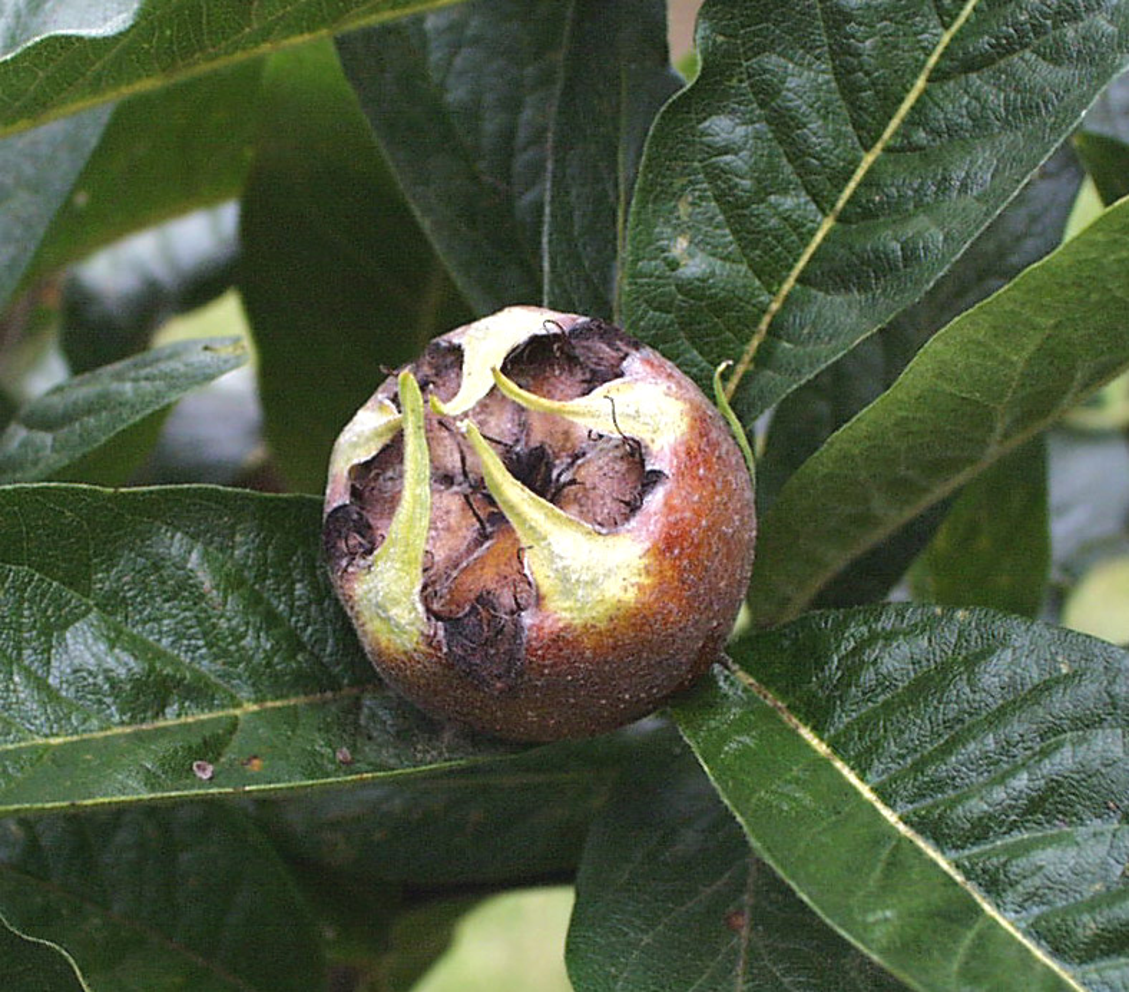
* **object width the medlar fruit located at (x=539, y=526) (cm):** 3.3
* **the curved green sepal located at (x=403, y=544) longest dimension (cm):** 2.0
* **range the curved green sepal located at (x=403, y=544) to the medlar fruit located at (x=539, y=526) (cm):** 1.0
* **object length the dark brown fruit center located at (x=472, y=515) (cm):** 2.8
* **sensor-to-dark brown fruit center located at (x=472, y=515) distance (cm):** 16.8
